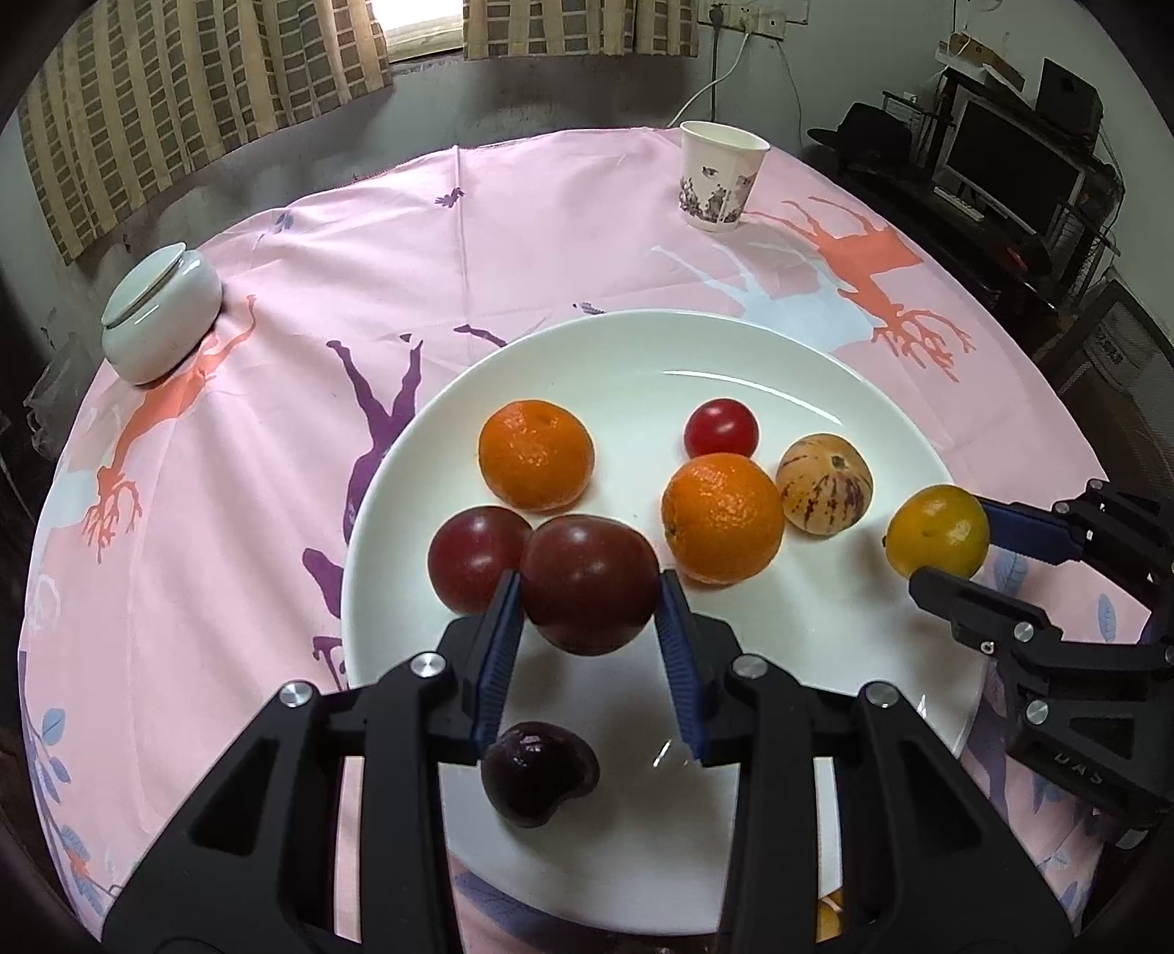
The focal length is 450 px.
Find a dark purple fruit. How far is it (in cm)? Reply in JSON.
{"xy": [536, 782], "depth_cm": 10.5}
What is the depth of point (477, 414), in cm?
18.5
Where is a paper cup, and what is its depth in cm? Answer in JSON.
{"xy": [721, 177], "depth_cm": 27.9}
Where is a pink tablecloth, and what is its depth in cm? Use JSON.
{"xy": [514, 243], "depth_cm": 31.0}
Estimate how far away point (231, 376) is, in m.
0.243
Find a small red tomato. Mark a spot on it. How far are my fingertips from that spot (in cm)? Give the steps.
Where the fingertips would meet: pixel (585, 583), depth ≈ 13.1 cm
Small red tomato: pixel (721, 428), depth ≈ 17.5 cm
Ahead = object depth - fingertip depth = 17.5 - 13.1 = 4.4 cm
Right of the fingertips ≈ 5.4 cm
Down from the fingertips ≈ -5.0 cm
Distance = √(ahead² + right² + down²) = √(4.4² + 5.4² + (-5.0)²) = 8.6 cm
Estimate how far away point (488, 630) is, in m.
0.088
